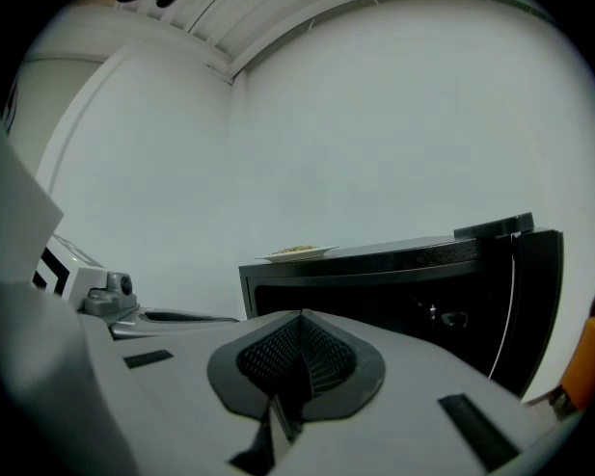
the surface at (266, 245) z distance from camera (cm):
68.8
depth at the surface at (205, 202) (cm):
69.3
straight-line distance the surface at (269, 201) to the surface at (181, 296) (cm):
60.2
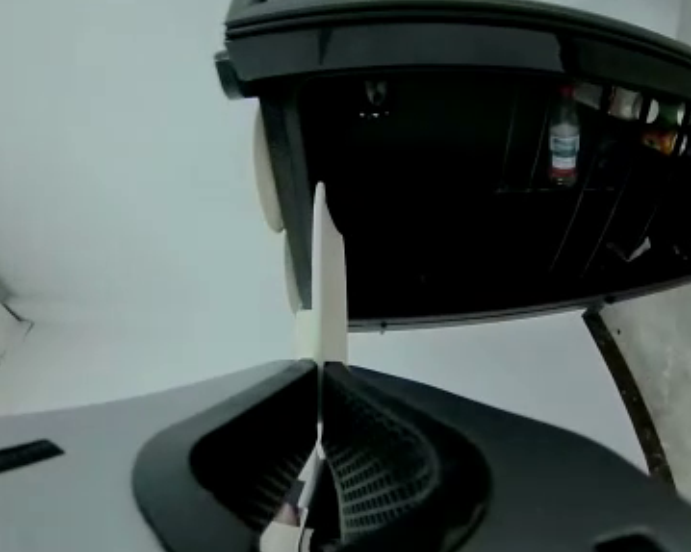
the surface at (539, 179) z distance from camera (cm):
54.0
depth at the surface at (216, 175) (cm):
57.6
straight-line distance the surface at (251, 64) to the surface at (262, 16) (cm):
3.2
